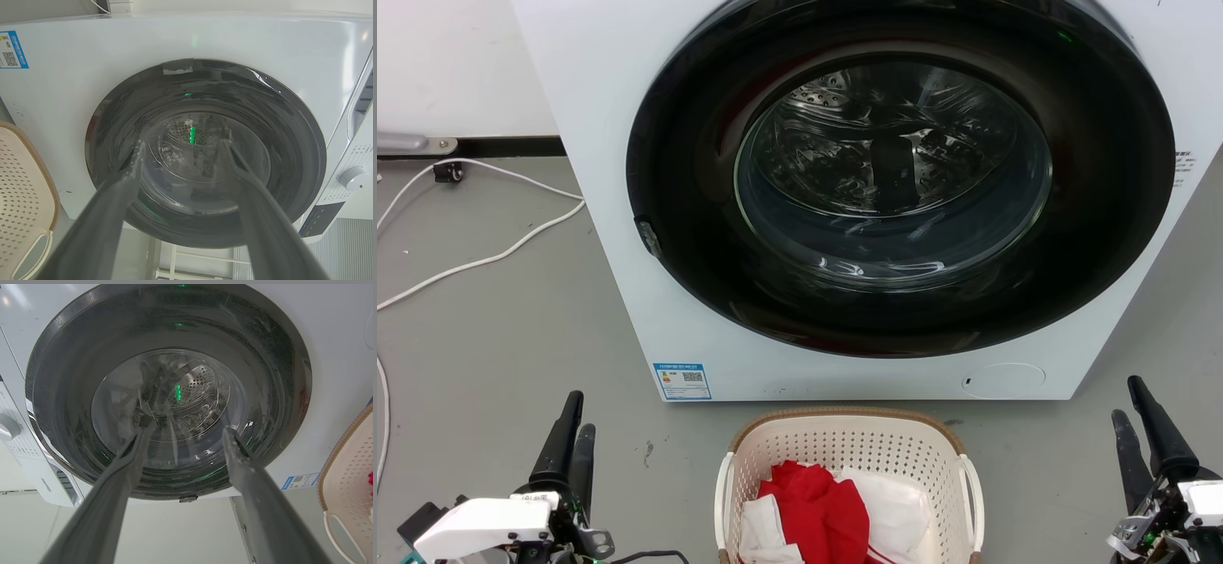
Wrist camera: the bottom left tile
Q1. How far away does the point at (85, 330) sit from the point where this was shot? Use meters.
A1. 0.236 m

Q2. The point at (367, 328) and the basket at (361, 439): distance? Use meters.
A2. 0.206 m

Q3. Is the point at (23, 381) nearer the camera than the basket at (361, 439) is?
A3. yep

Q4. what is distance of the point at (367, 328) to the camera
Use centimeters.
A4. 34.0 cm

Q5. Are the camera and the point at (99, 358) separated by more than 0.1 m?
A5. yep

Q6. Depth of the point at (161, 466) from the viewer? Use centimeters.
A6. 48.2 cm

